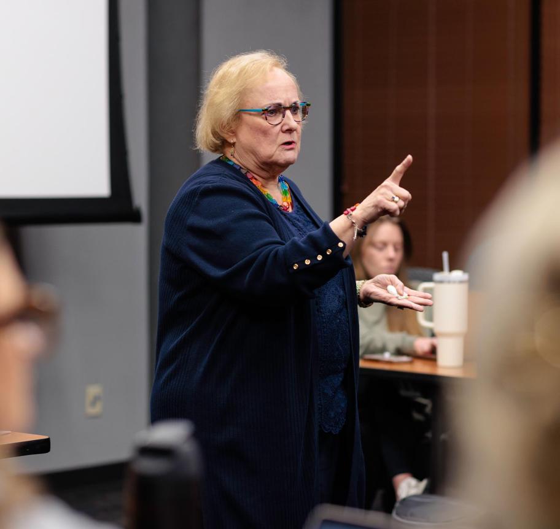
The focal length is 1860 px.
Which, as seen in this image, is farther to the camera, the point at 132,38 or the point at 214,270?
the point at 132,38

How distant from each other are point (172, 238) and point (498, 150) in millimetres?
5645

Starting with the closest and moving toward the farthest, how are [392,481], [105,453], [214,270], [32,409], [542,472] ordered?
[542,472], [32,409], [214,270], [392,481], [105,453]

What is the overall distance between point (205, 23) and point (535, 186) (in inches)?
302

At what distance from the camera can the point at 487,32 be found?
8.94 meters

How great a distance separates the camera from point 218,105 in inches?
149

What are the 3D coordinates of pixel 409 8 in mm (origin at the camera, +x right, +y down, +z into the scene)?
(631, -1252, 9070)

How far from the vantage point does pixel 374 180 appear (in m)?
9.31

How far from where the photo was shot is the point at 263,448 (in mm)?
3545

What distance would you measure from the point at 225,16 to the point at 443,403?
334 cm

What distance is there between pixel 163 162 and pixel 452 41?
162cm

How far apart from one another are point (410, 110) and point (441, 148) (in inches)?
9.6

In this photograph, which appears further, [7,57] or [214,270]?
[7,57]

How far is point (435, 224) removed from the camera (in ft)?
29.9

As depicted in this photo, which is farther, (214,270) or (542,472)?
(214,270)

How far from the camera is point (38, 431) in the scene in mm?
7566

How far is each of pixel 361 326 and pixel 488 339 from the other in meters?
5.50

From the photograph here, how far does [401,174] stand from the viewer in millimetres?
3455

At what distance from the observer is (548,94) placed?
8.98 metres

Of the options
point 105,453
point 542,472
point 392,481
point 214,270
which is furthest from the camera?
point 105,453

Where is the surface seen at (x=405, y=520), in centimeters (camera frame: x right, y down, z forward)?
(33, 68, 494)

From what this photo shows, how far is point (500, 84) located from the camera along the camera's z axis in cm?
899

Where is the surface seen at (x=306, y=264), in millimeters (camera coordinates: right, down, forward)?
(45, 1, 3203)
